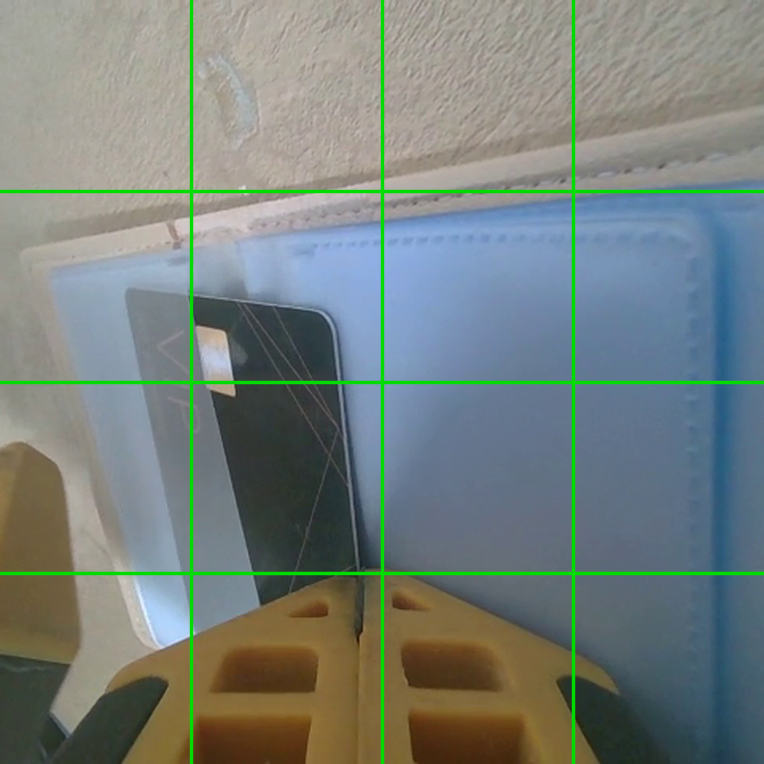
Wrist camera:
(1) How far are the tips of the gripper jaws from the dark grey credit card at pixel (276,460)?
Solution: about 2.6 cm
